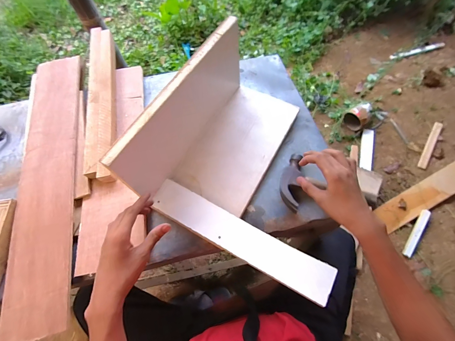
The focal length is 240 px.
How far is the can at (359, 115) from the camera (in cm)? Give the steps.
Edges: (345, 126), (371, 105)
Physical span: about 17.1 cm
Apparent span = sqrt((371 - 345)^2 + (126 - 105)^2) = 33 px
Distance = focal length * physical span / apparent span = 240 * 17.1 / 33 = 124.4 cm
